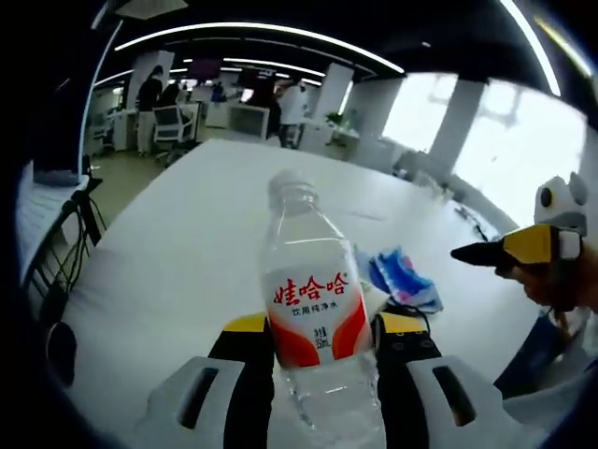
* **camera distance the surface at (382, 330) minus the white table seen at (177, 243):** -21.6 centimeters
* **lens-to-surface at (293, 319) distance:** 8.2 centimeters
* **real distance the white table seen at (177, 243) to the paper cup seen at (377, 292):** 34.4 centimeters
